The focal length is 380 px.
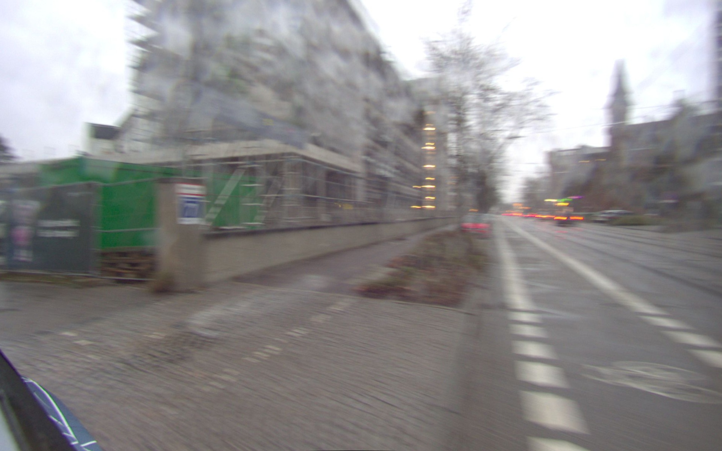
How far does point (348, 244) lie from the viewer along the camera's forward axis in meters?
14.1

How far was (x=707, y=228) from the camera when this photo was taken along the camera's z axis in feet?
94.0

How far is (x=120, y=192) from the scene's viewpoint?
10094 millimetres

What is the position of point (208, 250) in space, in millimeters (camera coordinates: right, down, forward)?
(-2820, 485, 7186)

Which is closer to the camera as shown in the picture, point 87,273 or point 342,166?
point 87,273

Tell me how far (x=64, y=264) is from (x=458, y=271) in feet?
28.2

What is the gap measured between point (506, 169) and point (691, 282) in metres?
32.0

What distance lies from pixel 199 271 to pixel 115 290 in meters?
1.51

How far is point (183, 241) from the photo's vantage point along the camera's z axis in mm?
6521

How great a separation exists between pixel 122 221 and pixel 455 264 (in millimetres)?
8910

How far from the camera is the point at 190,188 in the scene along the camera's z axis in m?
6.66

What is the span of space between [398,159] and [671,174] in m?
36.3

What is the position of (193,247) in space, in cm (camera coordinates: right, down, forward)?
(-289, 41, 670)

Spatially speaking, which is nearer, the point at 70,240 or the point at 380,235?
the point at 70,240

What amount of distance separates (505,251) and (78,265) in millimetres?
13263

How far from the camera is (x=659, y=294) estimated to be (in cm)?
635

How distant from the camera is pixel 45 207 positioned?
8.03 metres

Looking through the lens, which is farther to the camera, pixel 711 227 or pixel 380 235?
pixel 711 227

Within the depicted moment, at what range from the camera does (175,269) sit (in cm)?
645

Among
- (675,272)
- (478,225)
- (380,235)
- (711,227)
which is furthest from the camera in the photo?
(711,227)

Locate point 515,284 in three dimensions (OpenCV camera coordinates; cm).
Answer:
(336, 122, 785)

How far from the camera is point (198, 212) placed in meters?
6.82

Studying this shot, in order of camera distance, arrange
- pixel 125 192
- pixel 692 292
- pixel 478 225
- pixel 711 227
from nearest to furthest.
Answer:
pixel 692 292
pixel 125 192
pixel 478 225
pixel 711 227
